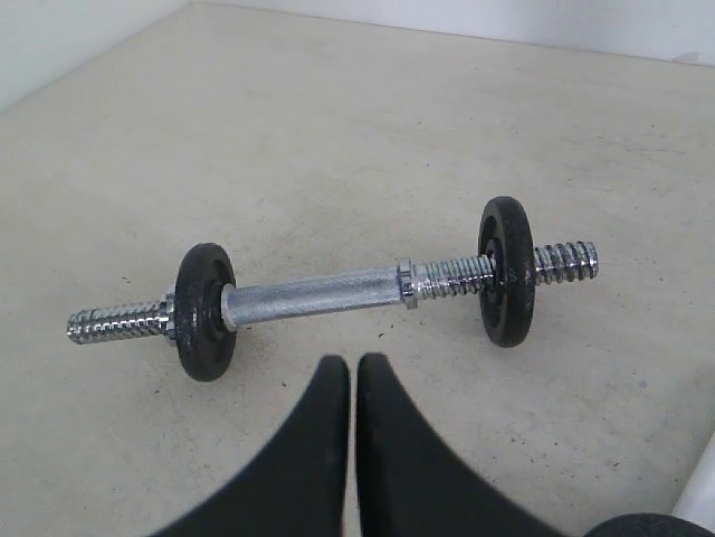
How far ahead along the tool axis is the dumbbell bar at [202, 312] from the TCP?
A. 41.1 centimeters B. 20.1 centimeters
B
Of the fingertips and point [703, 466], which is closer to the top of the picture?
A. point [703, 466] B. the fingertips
B
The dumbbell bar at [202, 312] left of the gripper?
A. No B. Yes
B
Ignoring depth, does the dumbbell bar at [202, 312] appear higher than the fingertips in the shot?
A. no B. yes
B
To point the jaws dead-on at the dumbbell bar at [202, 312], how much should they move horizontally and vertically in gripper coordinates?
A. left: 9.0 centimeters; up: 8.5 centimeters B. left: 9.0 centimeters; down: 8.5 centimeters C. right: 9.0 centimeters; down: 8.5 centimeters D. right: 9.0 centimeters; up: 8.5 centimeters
B
